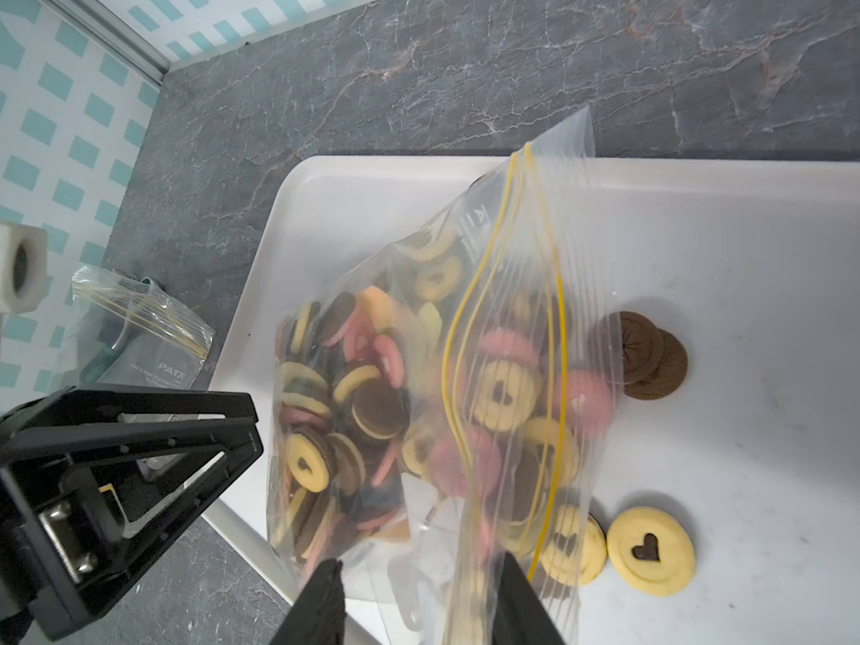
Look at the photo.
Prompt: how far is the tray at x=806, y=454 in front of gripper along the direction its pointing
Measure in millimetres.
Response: 61 millimetres

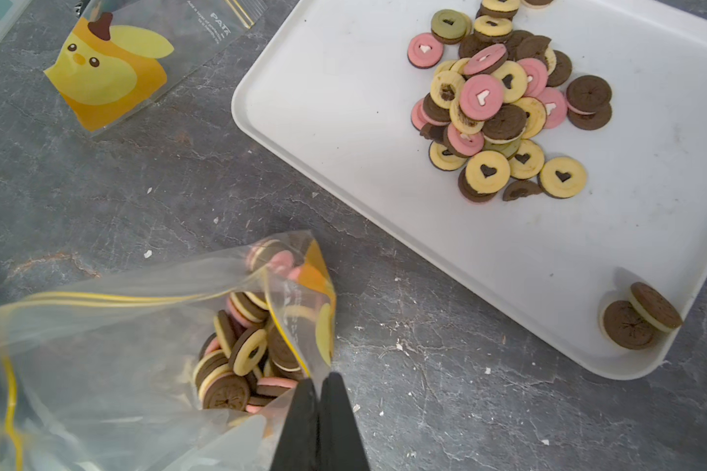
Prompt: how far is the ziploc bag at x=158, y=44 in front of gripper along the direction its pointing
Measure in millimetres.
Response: 286 millimetres

